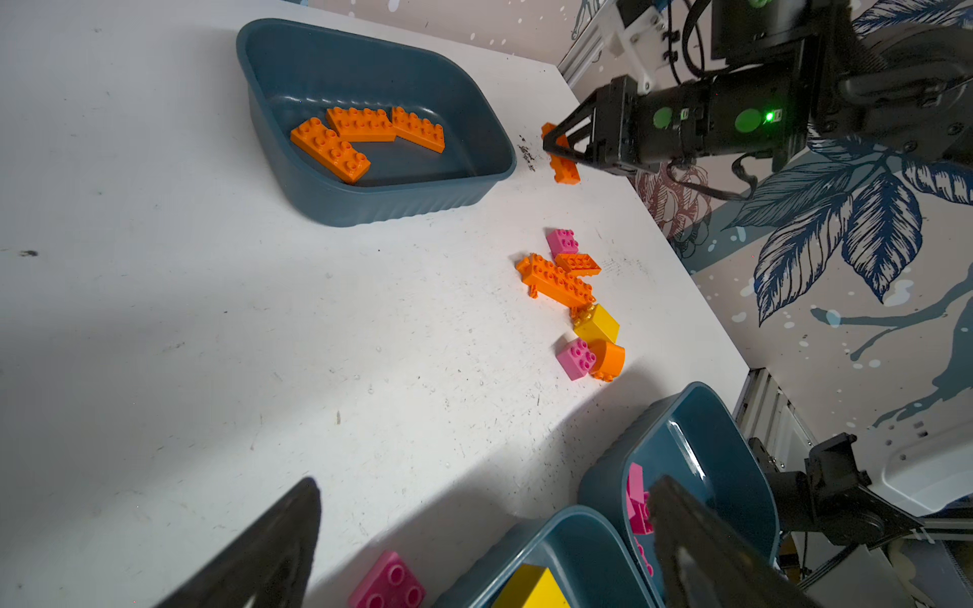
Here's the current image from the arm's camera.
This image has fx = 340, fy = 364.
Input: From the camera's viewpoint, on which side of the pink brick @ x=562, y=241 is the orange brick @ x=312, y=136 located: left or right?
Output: left
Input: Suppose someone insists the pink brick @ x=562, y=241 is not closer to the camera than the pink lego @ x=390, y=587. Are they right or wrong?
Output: right
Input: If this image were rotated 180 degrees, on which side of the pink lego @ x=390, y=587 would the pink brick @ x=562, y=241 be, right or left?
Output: left
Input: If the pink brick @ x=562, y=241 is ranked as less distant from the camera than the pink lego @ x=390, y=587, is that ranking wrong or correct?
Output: wrong
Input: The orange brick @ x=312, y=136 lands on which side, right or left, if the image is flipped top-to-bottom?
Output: left
